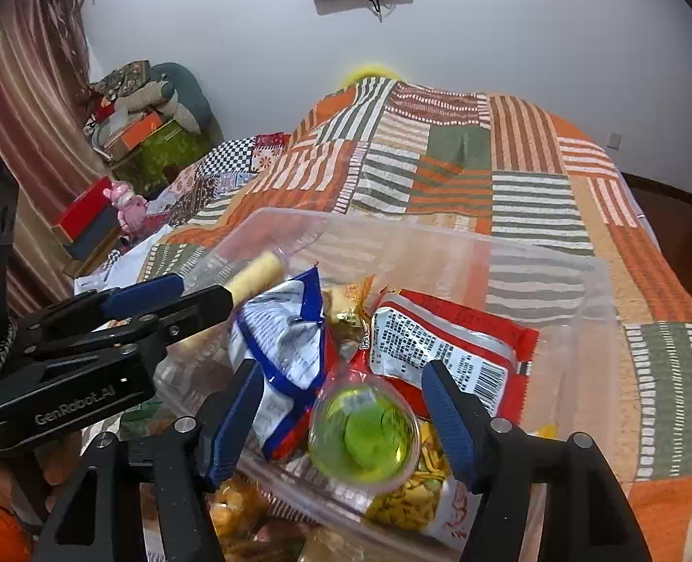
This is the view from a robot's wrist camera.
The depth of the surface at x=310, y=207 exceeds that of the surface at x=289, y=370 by 24.7 cm.
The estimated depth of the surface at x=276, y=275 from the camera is 20.9 cm.
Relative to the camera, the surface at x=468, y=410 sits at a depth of 7.9 cm.
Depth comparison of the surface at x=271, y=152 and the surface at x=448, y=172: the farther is the surface at x=271, y=152.
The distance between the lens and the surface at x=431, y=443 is 12.1 cm.
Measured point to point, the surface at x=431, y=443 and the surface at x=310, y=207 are 33.1 cm apart.
